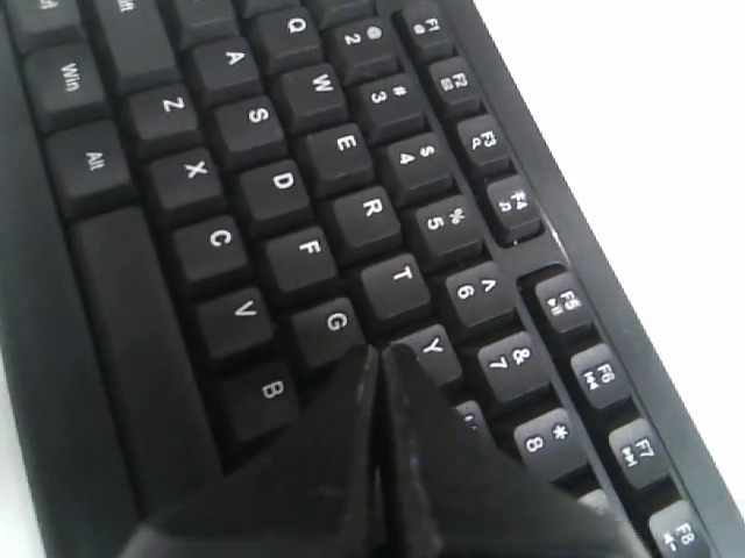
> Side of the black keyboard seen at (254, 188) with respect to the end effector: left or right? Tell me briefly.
Left for the black keyboard.
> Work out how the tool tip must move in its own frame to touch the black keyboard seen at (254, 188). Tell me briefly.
Move 3.0 cm left, 4.0 cm up and 3.6 cm forward.
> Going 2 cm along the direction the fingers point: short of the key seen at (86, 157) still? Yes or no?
yes
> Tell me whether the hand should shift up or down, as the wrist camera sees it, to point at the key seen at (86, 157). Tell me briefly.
Shift up.
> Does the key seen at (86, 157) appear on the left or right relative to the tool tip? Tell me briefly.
My answer: left.
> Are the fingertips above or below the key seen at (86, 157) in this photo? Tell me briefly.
In the photo, the fingertips are below the key seen at (86, 157).
